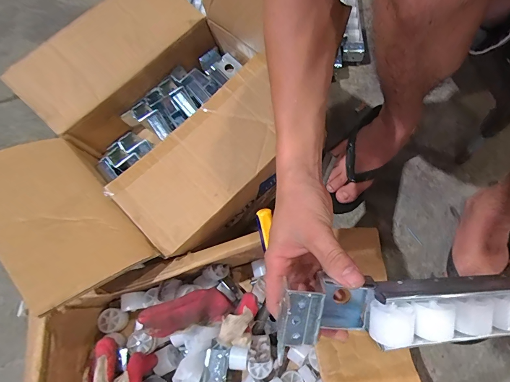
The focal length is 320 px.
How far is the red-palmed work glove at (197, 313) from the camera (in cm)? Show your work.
Endpoints: (140, 323), (253, 295)
True size ≈ 15.3 cm
Size in the image = √((253 - 140)² + (323 - 295)²) = 116 px
Depth = focal length × true size / size in the image = 320 × 15.3 / 116 = 42.2 cm
